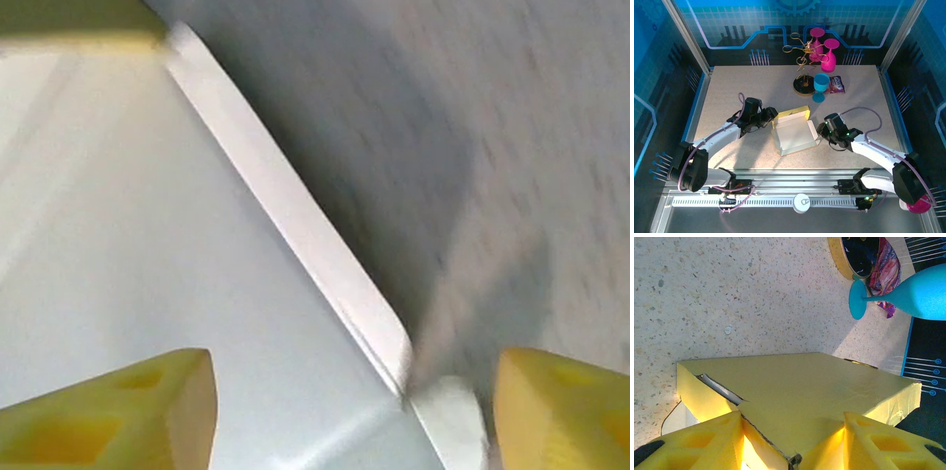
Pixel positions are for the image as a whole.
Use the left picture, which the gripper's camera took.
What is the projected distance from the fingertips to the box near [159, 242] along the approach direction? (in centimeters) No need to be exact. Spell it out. ten centimetres
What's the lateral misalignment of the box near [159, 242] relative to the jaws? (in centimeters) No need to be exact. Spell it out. seven centimetres to the left
